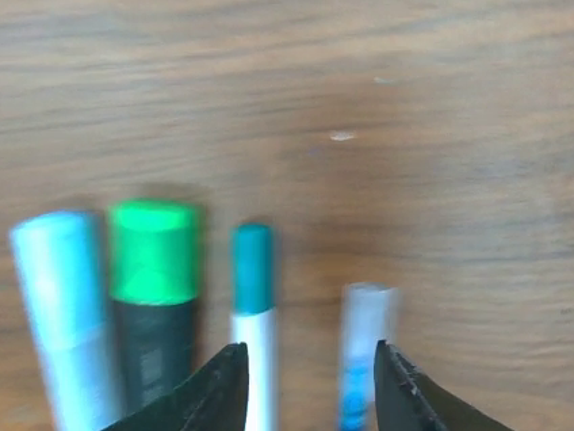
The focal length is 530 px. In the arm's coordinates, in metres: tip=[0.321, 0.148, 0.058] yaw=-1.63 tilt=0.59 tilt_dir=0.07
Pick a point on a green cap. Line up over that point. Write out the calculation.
Green cap: at (155, 233)
Where the gripper would land: (322, 302)
Gap right in the picture ≈ -0.053 m
Gap up in the picture ≈ 0.028 m
Picture right, in the arm's axes = (cos(yaw), sin(yaw)) = (cos(-1.63), sin(-1.63)) = (-0.059, -0.998)
Picture up, in the arm's axes = (-sin(yaw), cos(yaw)) = (0.998, -0.059)
Move = gap right × picture right + gap up × picture up = -0.053 × (-0.059, -0.998) + 0.028 × (0.998, -0.059) = (0.031, 0.051) m
Target = tip + move = (0.321, 0.148) + (0.031, 0.051) = (0.352, 0.199) m
Distance to move = √(0.031² + 0.051²) = 0.060 m
Lined up already (within 0.02 m)? 0.060 ≥ 0.02, so no
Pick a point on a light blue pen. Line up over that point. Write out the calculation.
Light blue pen: at (54, 247)
Where the gripper would land: (322, 302)
Gap right in the picture ≈ -0.087 m
Gap up in the picture ≈ 0.024 m
Picture right, in the arm's axes = (cos(yaw), sin(yaw)) = (cos(-1.63), sin(-1.63)) = (-0.059, -0.998)
Picture up, in the arm's axes = (-sin(yaw), cos(yaw)) = (0.998, -0.059)
Move = gap right × picture right + gap up × picture up = -0.087 × (-0.059, -0.998) + 0.024 × (0.998, -0.059) = (0.029, 0.085) m
Target = tip + move = (0.321, 0.148) + (0.029, 0.085) = (0.350, 0.233) m
Distance to move = √(0.029² + 0.085²) = 0.090 m
Lined up already (within 0.02 m)? 0.090 ≥ 0.02, so no
